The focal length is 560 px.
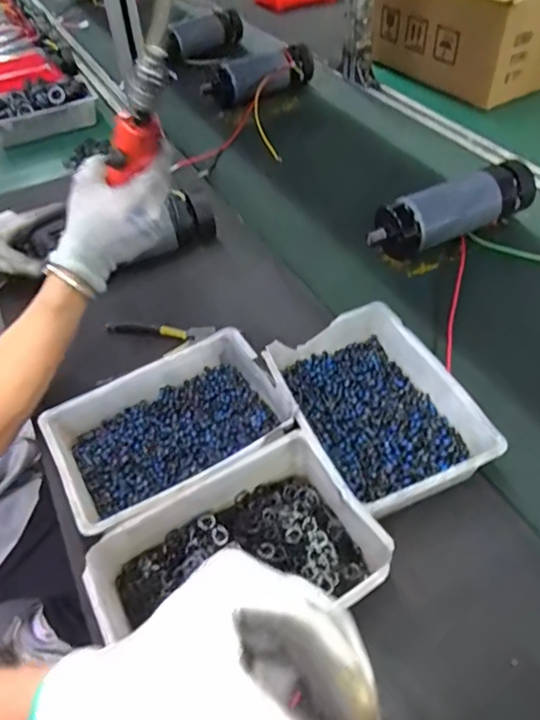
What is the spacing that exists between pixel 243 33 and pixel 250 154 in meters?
0.585

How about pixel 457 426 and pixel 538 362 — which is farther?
pixel 538 362

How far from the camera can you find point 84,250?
0.532 metres

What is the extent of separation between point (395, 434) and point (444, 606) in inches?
5.89

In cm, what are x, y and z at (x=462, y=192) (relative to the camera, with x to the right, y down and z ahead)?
(24.5, -21.3, 71.1)

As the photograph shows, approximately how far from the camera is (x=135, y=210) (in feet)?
1.710

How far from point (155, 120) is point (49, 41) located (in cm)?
93.3

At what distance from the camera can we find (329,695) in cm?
18.9

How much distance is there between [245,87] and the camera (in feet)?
3.505

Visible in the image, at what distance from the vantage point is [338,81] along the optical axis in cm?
114.9

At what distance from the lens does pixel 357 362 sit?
0.580m

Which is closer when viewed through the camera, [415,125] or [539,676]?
[539,676]

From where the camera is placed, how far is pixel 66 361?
2.099ft

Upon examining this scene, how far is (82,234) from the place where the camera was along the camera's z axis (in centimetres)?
52.3

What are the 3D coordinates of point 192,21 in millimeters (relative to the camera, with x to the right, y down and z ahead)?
(-178, -774, 1278)

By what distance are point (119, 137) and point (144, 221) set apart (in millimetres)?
76

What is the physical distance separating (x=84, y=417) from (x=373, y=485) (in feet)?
0.909

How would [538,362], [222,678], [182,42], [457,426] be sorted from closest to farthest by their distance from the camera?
[222,678] → [457,426] → [538,362] → [182,42]

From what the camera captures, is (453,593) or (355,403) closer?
(453,593)

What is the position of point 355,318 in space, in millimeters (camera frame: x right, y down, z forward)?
(88, -43, 577)

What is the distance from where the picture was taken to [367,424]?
0.526 meters

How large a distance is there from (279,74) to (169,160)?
2.281 feet

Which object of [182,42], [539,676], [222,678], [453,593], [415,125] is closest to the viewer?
[222,678]
